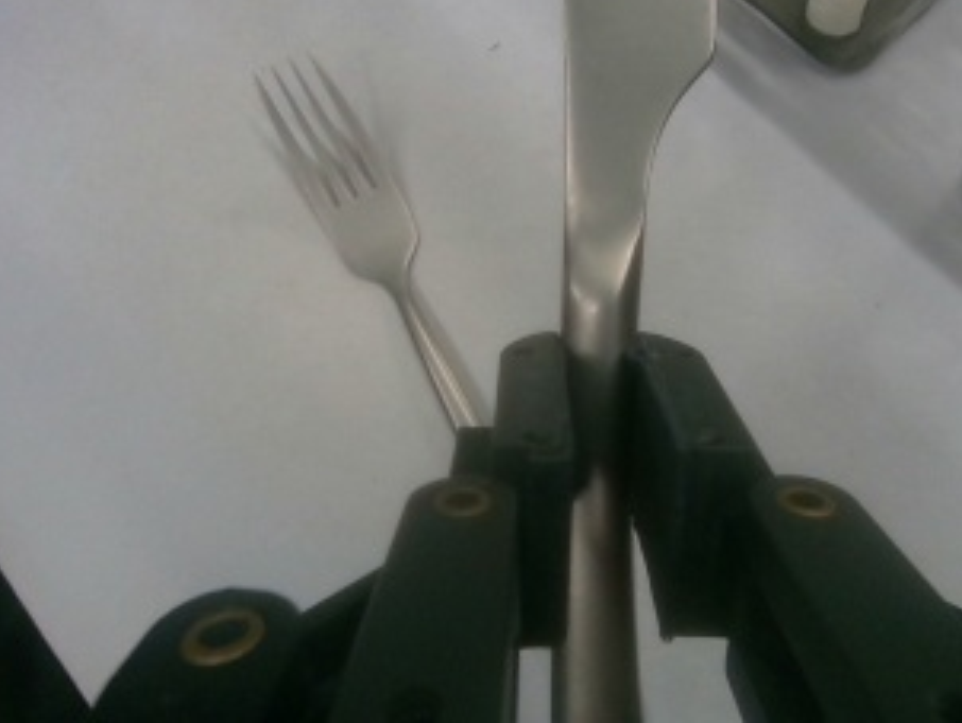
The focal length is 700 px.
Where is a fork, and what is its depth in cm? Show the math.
Location: (348, 189)
Edge pixels: (344, 263), (413, 223)
Span in the image = √((413 - 344)² + (263 - 223)²) = 80 px
Physical span ≈ 2.3 cm
Distance from the camera = focal length · physical span / span in the image = 700 · 2.3 / 80 = 20.1 cm
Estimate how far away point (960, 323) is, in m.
0.180
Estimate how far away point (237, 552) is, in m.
0.181
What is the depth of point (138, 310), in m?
0.198
